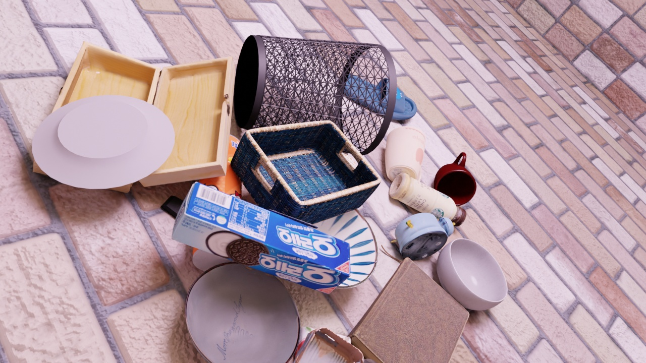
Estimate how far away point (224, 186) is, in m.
0.643
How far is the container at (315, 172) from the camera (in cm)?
69.9
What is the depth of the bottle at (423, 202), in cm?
94.6
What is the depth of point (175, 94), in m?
0.655
